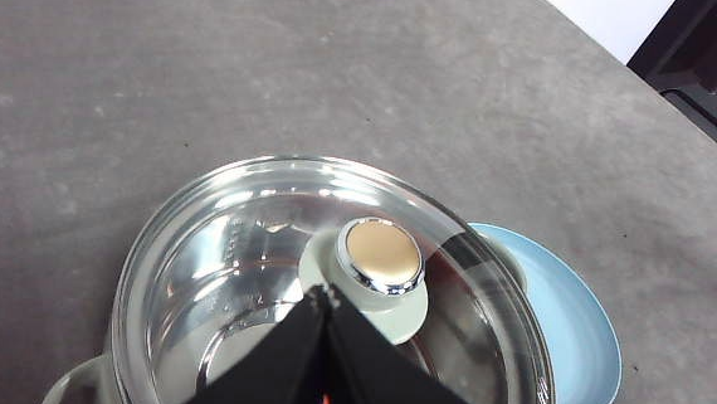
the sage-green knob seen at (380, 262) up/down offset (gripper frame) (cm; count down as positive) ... 5.6
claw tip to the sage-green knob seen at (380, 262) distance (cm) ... 14.0
